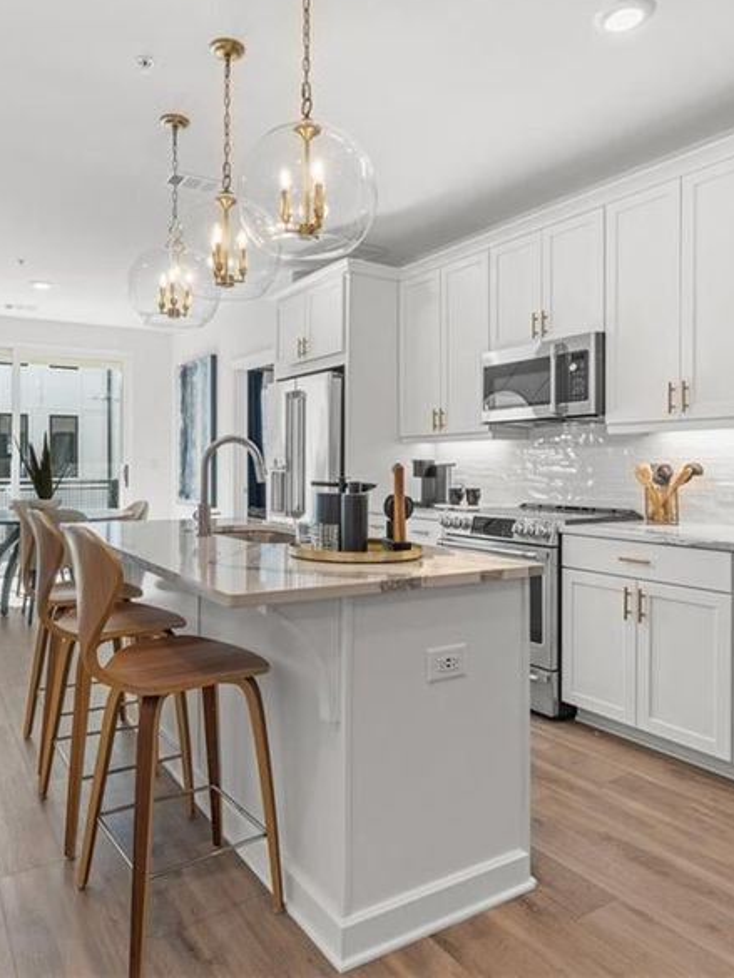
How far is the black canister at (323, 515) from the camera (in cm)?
207.0
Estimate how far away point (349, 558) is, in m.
1.989
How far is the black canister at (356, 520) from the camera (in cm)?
202.7
